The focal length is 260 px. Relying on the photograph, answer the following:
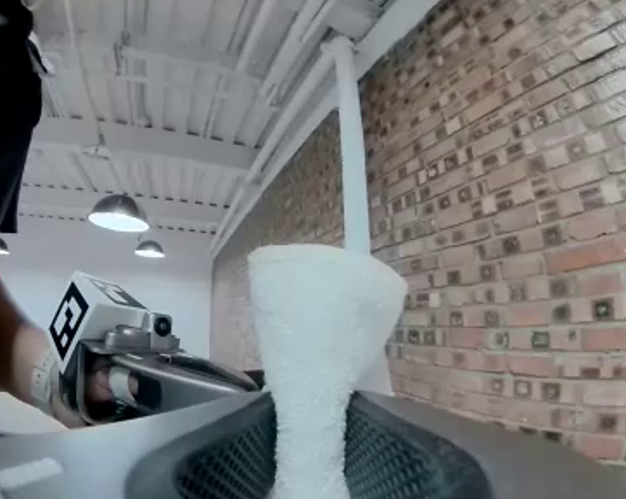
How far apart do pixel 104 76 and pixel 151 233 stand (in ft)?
10.732

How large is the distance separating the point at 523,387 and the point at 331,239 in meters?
1.051

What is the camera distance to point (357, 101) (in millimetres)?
1052

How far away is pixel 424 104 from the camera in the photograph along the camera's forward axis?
2.873 ft

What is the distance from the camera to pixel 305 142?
1.806 metres

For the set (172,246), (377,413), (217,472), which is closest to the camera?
(217,472)

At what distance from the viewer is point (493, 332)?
1.908ft

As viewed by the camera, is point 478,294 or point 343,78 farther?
point 343,78

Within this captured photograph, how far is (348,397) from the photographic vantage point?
95 mm

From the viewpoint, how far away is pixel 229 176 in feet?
10.813

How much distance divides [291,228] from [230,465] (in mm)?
1785

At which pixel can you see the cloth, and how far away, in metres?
(310, 401), 0.094 metres

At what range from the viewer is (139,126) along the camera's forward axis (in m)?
2.116

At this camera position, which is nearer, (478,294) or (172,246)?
(478,294)

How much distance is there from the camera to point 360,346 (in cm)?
10.3

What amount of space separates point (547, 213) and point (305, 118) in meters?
1.636

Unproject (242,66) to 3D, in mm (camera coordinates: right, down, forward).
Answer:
(-430, -1128, 1397)

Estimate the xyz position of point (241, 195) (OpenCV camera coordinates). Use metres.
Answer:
(-0.816, -0.615, 2.885)
